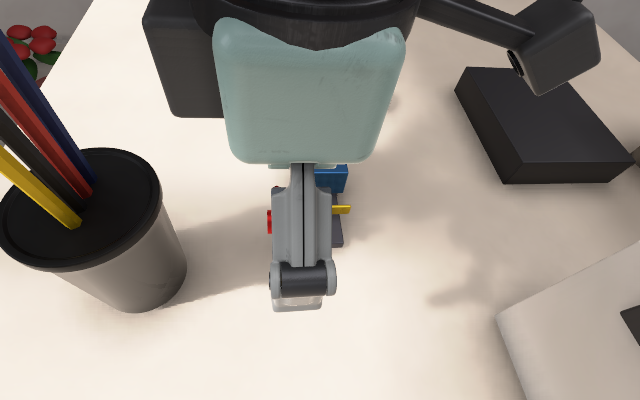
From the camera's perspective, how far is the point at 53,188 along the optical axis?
0.668ft

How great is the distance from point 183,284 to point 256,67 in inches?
12.55

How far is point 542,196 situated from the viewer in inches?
18.58

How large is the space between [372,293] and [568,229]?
0.298m

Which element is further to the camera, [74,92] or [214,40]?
[74,92]

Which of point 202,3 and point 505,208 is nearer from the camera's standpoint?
point 202,3

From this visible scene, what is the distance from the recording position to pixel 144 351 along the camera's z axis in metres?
0.306

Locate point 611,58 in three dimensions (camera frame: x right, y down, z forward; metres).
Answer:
(0.660, -0.321, 0.735)

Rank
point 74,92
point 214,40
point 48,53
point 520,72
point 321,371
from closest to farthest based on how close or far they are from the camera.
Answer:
point 214,40
point 520,72
point 321,371
point 74,92
point 48,53

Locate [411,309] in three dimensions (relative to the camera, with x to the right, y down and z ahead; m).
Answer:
(0.100, 0.120, 0.356)

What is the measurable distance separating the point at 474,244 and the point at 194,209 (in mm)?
354

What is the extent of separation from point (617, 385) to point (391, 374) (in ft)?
0.559

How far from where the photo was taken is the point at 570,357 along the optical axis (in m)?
0.268

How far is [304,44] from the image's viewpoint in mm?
79

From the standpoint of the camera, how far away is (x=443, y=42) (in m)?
0.697

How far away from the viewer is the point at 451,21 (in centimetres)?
10.6

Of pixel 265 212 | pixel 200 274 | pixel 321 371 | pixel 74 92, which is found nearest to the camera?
pixel 321 371

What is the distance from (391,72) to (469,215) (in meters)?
0.399

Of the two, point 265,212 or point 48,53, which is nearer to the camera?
point 265,212

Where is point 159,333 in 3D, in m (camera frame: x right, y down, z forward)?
(-0.156, 0.130, 0.316)

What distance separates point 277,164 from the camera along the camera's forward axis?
0.118m

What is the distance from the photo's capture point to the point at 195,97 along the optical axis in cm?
11.0

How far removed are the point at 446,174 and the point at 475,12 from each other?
397 millimetres
